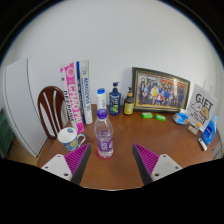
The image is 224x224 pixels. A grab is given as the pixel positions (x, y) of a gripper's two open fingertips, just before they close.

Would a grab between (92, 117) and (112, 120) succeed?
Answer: Yes

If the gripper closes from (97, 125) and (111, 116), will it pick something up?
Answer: Yes

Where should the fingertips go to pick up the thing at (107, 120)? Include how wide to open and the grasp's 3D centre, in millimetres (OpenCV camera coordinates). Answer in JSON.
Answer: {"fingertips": [[91, 120], [112, 121]], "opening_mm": 64, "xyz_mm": [-32, 28, 258]}

